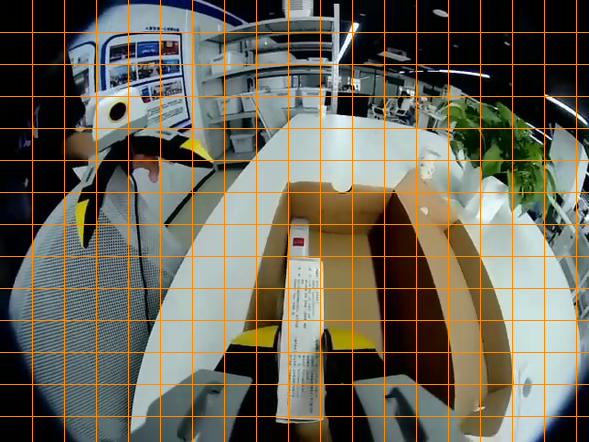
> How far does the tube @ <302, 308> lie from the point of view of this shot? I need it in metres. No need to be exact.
Estimated at 0.12 m.
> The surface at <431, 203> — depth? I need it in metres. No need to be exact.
Approximately 0.26 m.
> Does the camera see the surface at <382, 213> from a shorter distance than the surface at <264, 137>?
yes
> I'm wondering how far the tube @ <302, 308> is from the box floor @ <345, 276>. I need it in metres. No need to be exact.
That's roughly 0.15 m.
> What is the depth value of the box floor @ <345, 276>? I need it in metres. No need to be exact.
About 0.25 m.
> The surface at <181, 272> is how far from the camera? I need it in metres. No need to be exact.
Roughly 0.26 m.
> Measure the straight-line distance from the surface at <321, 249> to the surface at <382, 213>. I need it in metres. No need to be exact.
Somewhere around 0.11 m.
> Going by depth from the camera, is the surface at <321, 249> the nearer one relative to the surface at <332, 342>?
no
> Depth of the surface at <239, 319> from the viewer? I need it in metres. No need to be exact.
0.21 m or so.
